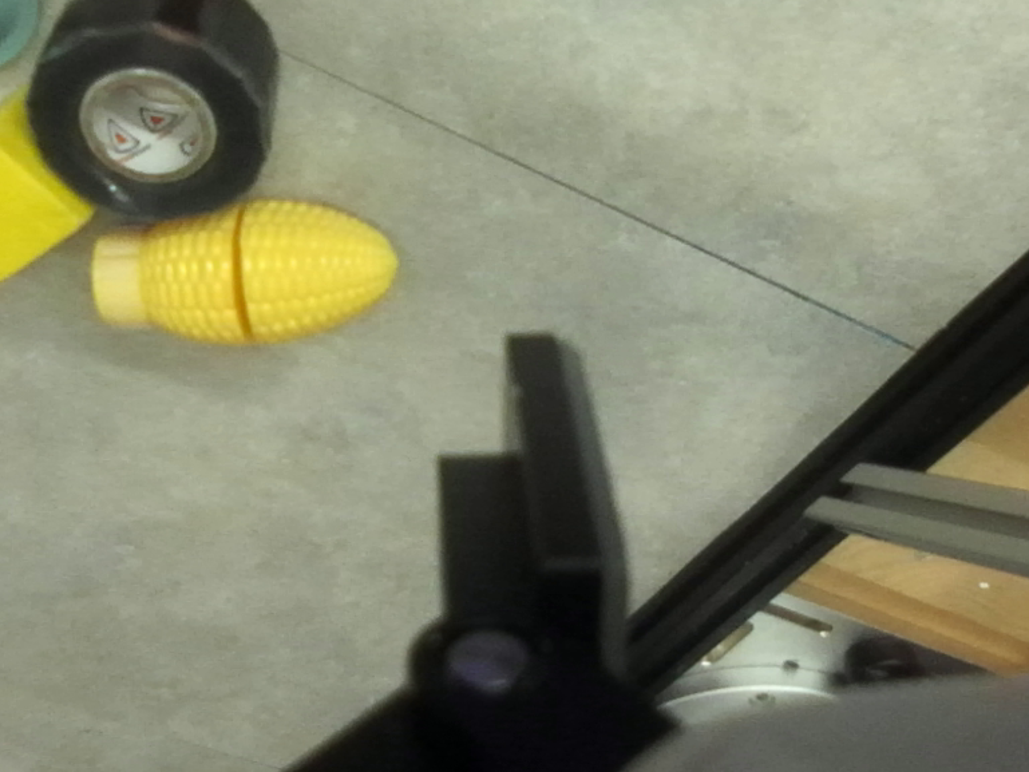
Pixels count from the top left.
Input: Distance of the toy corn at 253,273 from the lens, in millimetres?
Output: 367 mm, roughly.
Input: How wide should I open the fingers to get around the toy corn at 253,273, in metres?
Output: It's about 0.037 m across.
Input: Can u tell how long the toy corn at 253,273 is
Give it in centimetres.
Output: About 8.1 cm.
